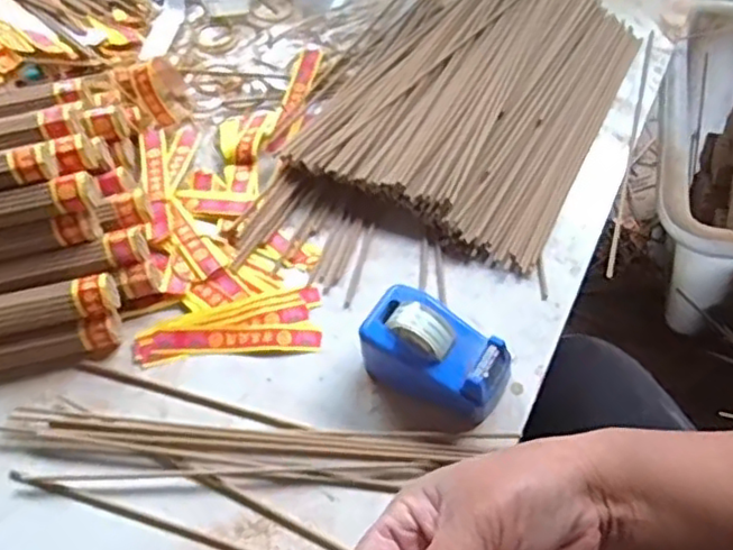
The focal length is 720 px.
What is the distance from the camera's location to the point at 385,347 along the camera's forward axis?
1.589 feet

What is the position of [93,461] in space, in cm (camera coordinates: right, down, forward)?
(-17.2, 12.3, 51.9)

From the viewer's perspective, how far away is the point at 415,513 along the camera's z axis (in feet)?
0.961

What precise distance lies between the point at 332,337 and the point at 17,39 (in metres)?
0.430

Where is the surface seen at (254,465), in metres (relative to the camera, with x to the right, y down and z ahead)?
(-0.070, 0.126, 0.503)

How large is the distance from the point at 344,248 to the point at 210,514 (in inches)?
8.55

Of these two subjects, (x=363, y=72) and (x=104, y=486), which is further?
(x=363, y=72)

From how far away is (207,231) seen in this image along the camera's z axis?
1.994 ft

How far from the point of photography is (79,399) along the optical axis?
54.4 cm

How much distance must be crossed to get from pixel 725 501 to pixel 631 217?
84.6 cm

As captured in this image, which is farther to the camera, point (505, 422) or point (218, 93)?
point (218, 93)

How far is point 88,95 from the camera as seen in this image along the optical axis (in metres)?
0.664

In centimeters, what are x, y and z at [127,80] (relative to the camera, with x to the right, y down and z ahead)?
(-19.7, -16.7, 68.0)

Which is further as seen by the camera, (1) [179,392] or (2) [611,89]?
(2) [611,89]

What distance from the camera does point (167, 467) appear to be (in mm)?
511

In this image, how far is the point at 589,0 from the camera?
69.6 cm

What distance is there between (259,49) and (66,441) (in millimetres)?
400

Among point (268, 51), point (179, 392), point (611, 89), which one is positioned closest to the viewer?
point (179, 392)

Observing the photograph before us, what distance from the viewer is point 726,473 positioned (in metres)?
0.298

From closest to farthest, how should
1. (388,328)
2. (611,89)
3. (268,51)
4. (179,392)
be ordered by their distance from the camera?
(388,328) → (179,392) → (611,89) → (268,51)

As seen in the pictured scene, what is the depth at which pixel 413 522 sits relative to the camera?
291 mm

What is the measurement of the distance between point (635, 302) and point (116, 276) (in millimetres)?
709

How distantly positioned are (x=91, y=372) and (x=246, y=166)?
0.202 meters
